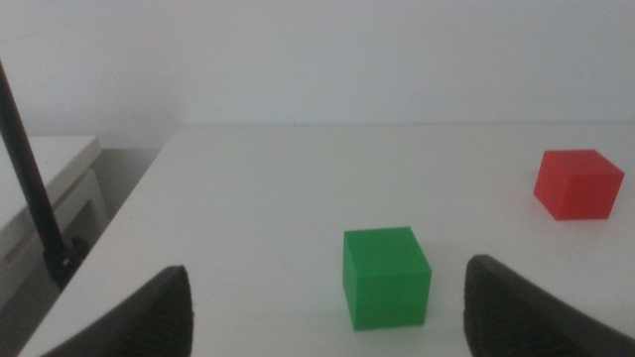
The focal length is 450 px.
(1) What's the depth of point (131, 178) in this frame? Reply in plain English.
Solution: 69.2 centimetres or so.
(2) What's the depth to point (214, 275)? Reply in plain English.
Solution: It's 37.2 centimetres away.
(3) What's the range from the camera to point (381, 247)? Reply in plain English.
Solution: Approximately 31.4 centimetres.
